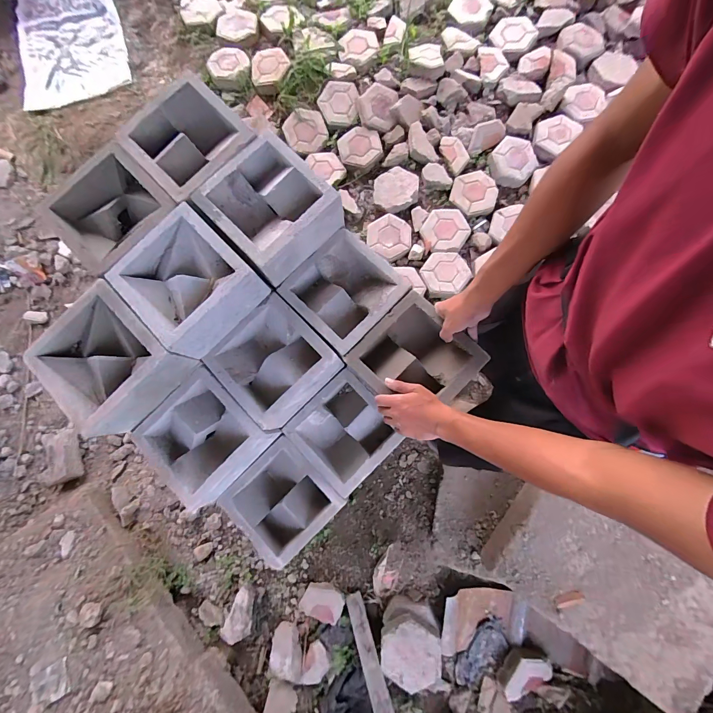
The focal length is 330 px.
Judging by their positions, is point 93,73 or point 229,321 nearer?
point 229,321

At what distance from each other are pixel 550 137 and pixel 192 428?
73.75 inches

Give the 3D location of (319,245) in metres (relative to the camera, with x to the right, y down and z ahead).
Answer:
(-0.075, -0.224, 0.666)

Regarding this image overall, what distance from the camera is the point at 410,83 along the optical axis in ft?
5.051

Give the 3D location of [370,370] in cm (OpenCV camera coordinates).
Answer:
(2.7, 2.8, 64.6)

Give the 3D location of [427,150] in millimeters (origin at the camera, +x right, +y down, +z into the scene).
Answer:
(330, -959, 1534)

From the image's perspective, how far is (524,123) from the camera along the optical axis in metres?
1.542

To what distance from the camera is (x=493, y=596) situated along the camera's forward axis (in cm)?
119.6

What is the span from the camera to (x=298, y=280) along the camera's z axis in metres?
0.693

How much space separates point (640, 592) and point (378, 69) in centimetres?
223.4

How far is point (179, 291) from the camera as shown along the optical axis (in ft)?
1.981

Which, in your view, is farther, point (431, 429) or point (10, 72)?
point (10, 72)

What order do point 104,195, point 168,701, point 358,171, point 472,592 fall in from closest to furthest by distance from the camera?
point 104,195
point 168,701
point 472,592
point 358,171

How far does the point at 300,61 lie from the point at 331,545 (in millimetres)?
2124

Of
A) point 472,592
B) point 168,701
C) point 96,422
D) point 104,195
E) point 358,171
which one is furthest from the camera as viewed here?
point 358,171

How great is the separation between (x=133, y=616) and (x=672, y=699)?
5.205ft

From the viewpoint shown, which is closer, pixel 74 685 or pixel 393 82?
pixel 74 685

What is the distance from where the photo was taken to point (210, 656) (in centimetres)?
113.0

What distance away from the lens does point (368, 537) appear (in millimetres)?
1290

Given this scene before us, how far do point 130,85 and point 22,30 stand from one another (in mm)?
643

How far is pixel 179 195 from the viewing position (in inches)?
23.92

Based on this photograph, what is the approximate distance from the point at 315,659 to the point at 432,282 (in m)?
1.499

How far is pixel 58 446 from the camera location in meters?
1.381
